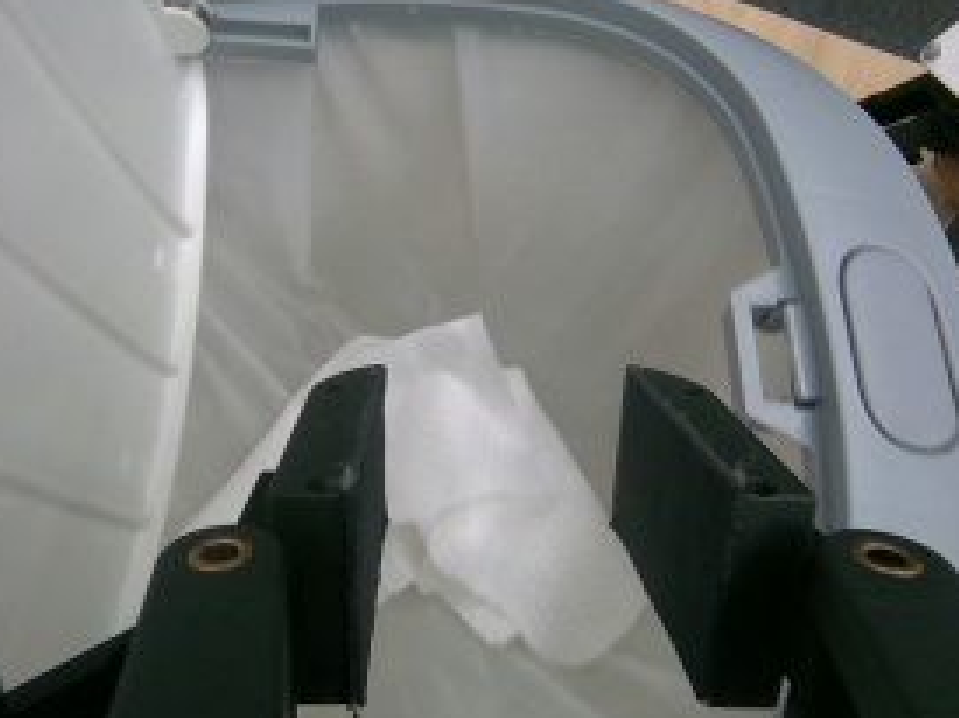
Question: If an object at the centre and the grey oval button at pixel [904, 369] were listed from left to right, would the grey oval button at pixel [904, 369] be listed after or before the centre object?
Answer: after

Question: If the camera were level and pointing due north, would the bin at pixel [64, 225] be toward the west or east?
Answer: west

